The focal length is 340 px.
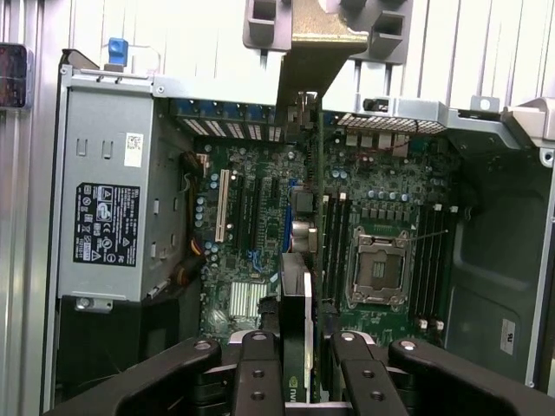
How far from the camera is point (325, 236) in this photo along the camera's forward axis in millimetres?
416

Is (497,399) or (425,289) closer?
(497,399)

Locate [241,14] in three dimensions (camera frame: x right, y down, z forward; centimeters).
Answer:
(-4.4, -24.8, 42.4)

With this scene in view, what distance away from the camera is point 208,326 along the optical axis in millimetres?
419

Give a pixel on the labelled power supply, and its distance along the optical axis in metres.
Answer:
(114, 156), 0.265 metres

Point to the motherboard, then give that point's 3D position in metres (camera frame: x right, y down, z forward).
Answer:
(261, 217), at (-0.018, 0.007, 0.416)

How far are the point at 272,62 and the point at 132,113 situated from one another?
22.5cm

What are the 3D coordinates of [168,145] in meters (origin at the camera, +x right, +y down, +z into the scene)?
(-0.099, -0.062, 0.312)

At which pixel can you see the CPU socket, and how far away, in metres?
[379,264], 0.420 metres

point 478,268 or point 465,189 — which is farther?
point 465,189

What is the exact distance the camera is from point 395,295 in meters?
0.422

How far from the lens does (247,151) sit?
41.2 centimetres

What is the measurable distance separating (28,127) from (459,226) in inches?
21.42

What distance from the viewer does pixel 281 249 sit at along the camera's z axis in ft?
1.374

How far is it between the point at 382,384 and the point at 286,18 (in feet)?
1.453

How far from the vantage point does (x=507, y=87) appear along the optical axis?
43.5 centimetres

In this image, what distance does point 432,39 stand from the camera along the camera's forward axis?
17.02 inches

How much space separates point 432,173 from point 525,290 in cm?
17.2

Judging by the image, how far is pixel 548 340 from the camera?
0.911 ft

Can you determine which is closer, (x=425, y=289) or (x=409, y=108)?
(x=409, y=108)
